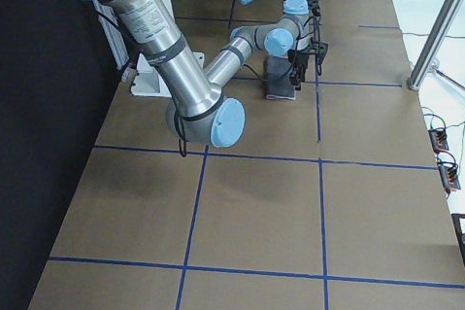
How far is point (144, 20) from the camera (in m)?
0.657
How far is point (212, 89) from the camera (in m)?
0.811
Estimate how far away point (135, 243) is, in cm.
106.4
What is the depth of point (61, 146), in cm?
123.8
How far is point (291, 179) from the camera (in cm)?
119.6
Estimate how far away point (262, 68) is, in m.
1.514
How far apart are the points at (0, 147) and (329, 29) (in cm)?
140.1
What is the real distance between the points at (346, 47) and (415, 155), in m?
0.636
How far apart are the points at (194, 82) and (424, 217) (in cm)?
81.8
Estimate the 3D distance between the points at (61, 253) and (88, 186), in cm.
23.2
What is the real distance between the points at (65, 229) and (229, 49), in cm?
73.9
